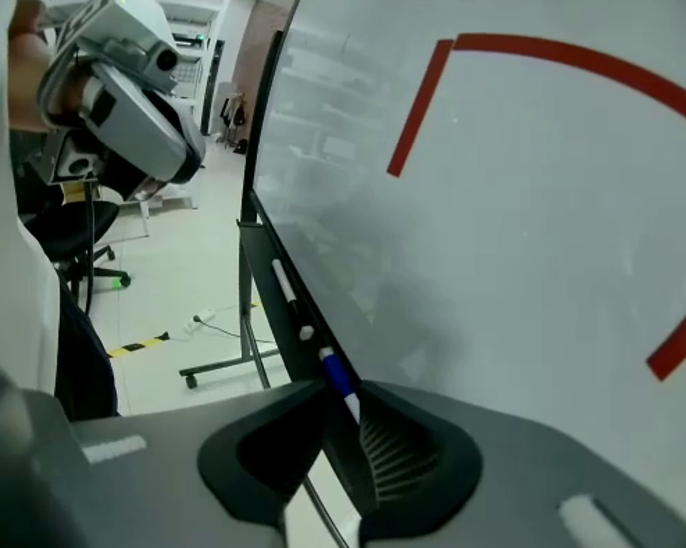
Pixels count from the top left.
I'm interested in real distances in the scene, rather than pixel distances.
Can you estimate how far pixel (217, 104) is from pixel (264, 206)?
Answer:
It's about 5.672 m.
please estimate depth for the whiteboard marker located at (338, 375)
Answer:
About 0.151 m.
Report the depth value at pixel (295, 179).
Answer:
Somewhere near 0.219 m.
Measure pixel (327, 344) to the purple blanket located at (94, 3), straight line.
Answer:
I can't spot any purple blanket.
